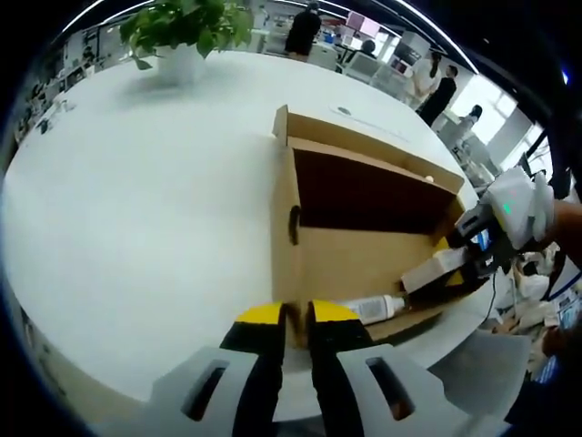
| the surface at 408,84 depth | 2033 millimeters |
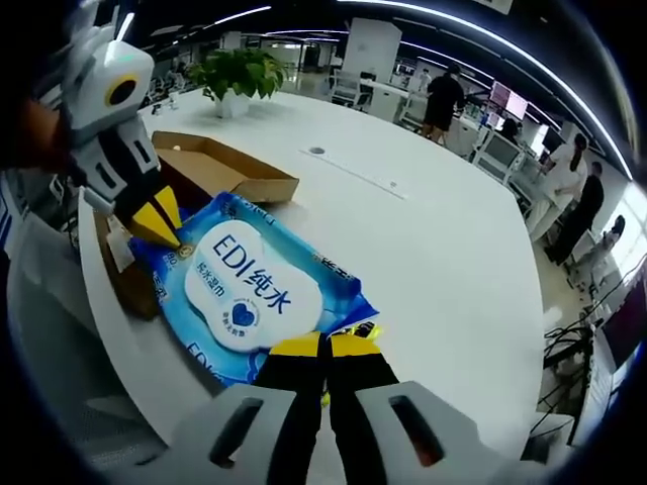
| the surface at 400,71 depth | 3919 millimeters |
